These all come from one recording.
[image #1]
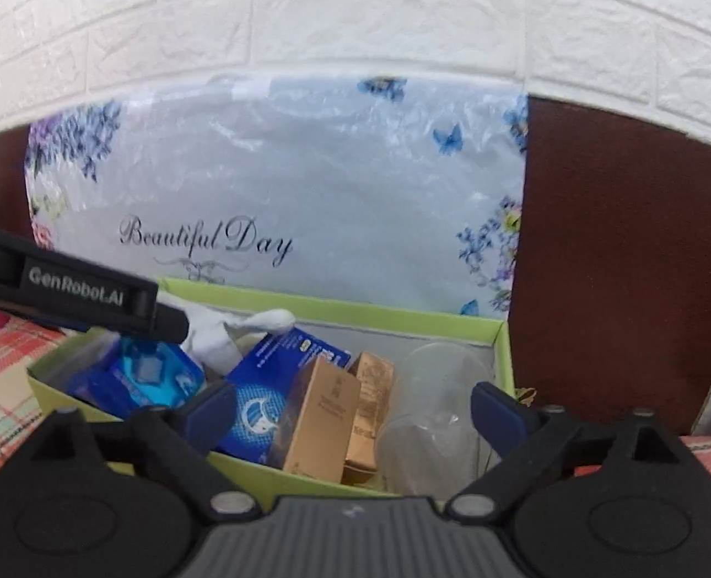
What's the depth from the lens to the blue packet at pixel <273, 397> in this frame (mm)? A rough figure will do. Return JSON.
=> {"value_mm": 221}
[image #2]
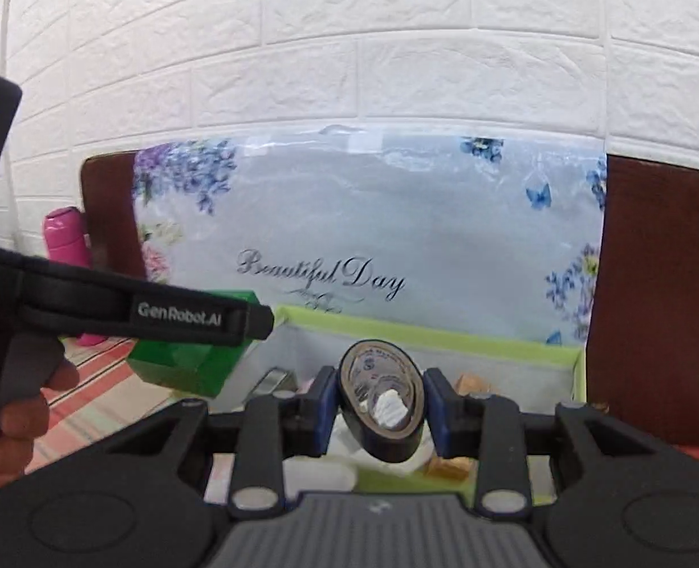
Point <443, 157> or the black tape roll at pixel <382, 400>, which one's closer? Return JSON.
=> {"value": "black tape roll at pixel <382, 400>"}
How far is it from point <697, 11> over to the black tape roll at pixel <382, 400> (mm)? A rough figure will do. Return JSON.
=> {"value_mm": 352}
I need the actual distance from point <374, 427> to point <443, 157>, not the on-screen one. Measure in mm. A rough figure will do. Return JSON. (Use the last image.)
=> {"value_mm": 233}
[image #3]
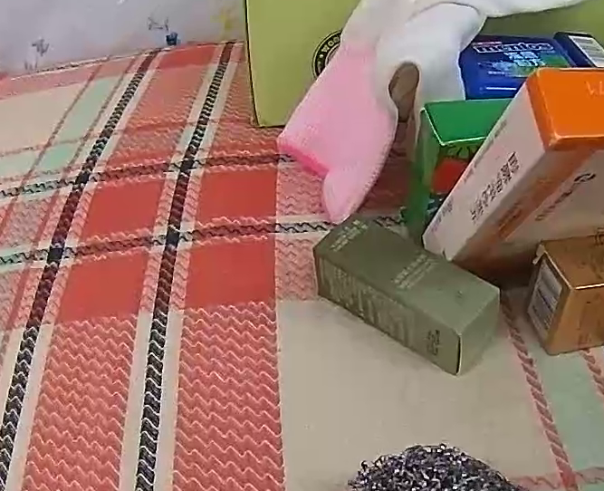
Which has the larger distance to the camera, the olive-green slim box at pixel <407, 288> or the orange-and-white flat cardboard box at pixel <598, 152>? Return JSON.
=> {"value": "olive-green slim box"}
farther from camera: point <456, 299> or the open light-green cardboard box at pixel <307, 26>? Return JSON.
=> {"value": "open light-green cardboard box at pixel <307, 26>"}
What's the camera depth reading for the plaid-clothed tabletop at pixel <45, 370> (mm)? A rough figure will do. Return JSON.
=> {"value_mm": 218}
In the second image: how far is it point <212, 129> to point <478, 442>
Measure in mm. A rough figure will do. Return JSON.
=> {"value_mm": 410}
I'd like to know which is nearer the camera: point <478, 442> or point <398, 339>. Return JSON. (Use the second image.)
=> {"value": "point <478, 442>"}
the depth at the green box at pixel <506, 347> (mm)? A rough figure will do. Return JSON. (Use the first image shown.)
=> {"value_mm": 236}
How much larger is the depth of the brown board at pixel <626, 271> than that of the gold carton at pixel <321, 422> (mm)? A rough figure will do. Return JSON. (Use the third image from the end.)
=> {"value_mm": 45}
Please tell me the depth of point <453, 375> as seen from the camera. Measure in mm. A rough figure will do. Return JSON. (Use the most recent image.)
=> {"value_mm": 203}
